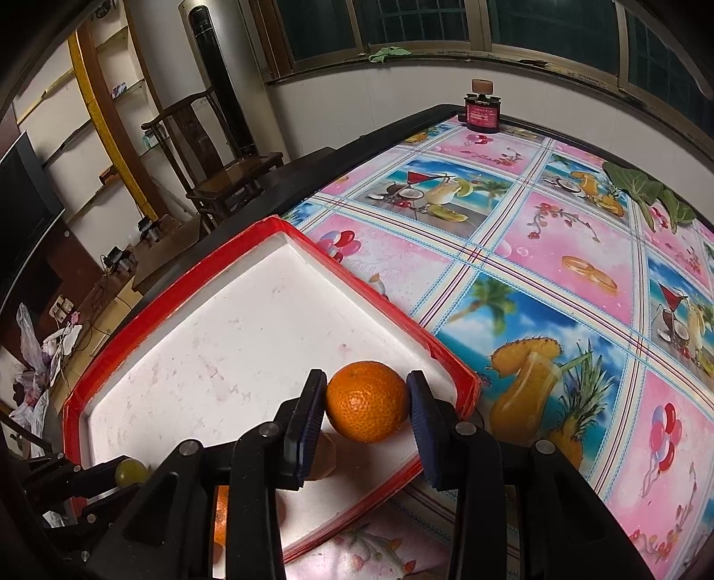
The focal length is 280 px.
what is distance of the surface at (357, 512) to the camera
approx. 8.5 centimeters
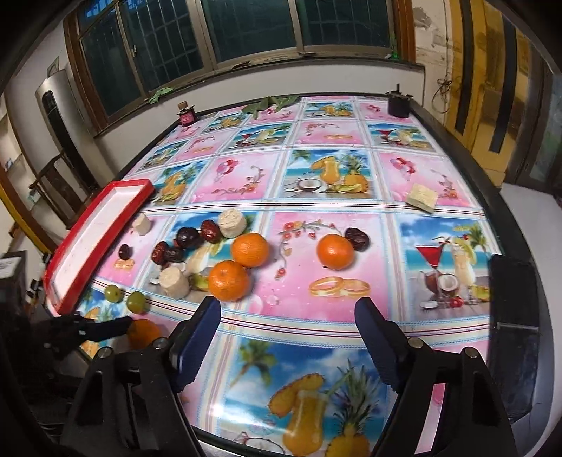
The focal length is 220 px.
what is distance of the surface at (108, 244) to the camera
approx. 26.6 centimeters
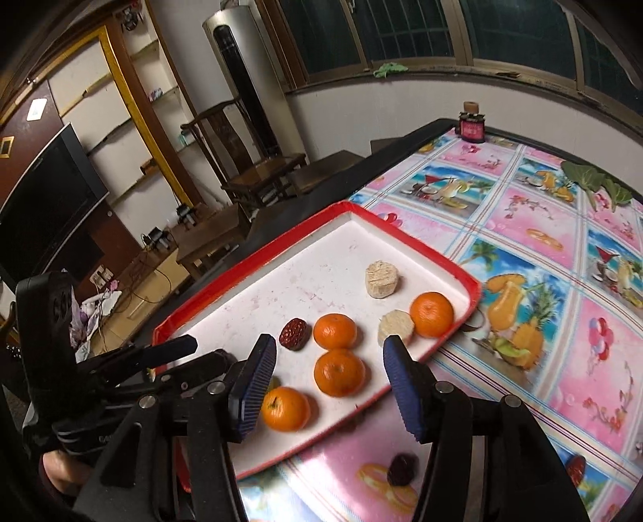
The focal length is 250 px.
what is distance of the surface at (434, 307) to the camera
approx. 17.2 centimeters
